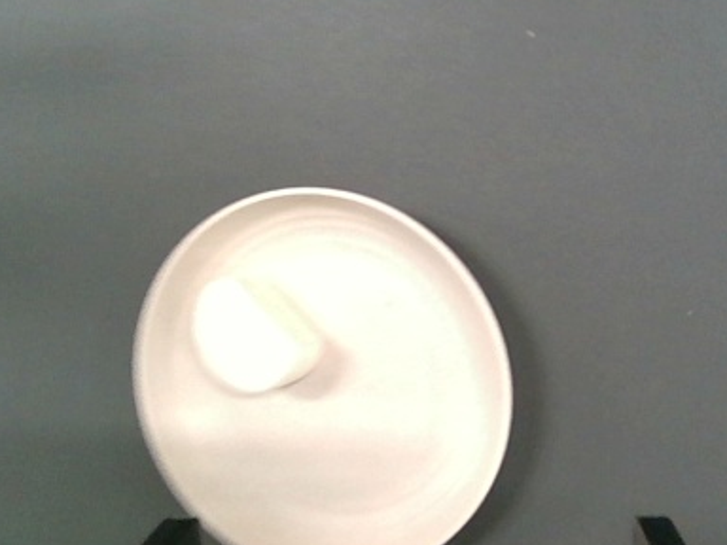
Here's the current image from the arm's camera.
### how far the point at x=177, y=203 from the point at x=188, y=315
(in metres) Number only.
0.062

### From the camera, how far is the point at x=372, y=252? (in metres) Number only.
0.374

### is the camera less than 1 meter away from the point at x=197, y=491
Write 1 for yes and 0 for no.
1

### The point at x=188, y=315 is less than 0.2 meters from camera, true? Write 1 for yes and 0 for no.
0

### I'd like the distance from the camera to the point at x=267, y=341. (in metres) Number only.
0.358

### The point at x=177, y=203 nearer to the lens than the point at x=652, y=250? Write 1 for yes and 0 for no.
0

